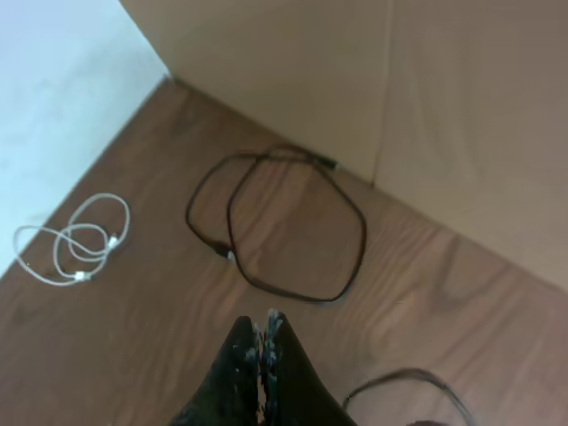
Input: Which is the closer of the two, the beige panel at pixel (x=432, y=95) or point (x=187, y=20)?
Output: The beige panel at pixel (x=432, y=95)
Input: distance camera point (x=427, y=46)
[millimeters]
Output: About 279 mm
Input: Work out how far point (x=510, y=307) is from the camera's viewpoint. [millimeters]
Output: About 473 mm
